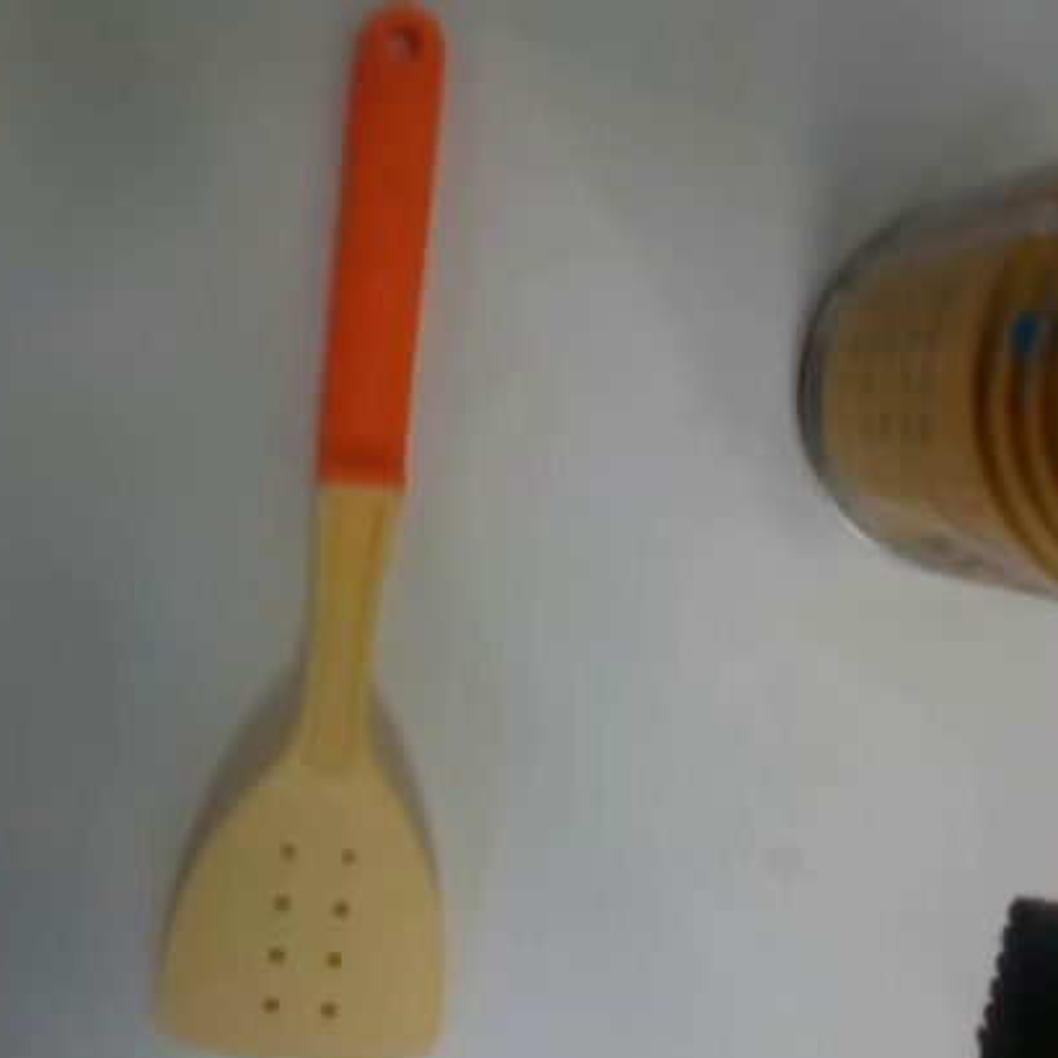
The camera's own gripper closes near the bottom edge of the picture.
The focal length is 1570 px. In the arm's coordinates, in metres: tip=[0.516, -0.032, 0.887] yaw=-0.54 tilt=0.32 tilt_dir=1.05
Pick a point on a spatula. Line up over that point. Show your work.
Spatula: pixel (347, 650)
Going straight down, the gripper lands at: (337, 753)
Error right in the image ≈ 0.002 m
Error up in the image ≈ 0.016 m
Image right, in the arm's axes = (cos(yaw), sin(yaw)) = (cos(-0.54), sin(-0.54)) = (0.858, -0.514)
Image up, in the arm's axes = (-sin(yaw), cos(yaw)) = (0.514, 0.858)
Move = error right * image right + error up * image up = 0.002 * (0.858, -0.514) + 0.016 * (0.514, 0.858) = (0.010, 0.013) m
New position = tip + move = (0.516, -0.032) + (0.010, 0.013) = (0.526, -0.019) m
Distance to move = sqrt(0.010^2 + 0.013^2) = 0.016 m
Lined up before moving (within 0.02 m)? 0.016 < 0.02, so yes
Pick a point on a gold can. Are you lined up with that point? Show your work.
Gold can: pixel (1025, 389)
Going straight down, the gripper lands at: (337, 753)
Error right in the image ≈ 0.076 m
Error up in the image ≈ 0.052 m
Image right, in the arm's axes = (cos(yaw), sin(yaw)) = (cos(-0.54), sin(-0.54)) = (0.858, -0.514)
Image up, in the arm's axes = (-sin(yaw), cos(yaw)) = (0.514, 0.858)
Move = error right * image right + error up * image up = 0.076 * (0.858, -0.514) + 0.052 * (0.514, 0.858) = (0.092, 0.006) m
New position = tip + move = (0.516, -0.032) + (0.092, 0.006) = (0.608, -0.026) m
Distance to move = sqrt(0.092^2 + 0.006^2) = 0.092 m
Lined up (within 0.02 m)? 0.092 >= 0.02, so no
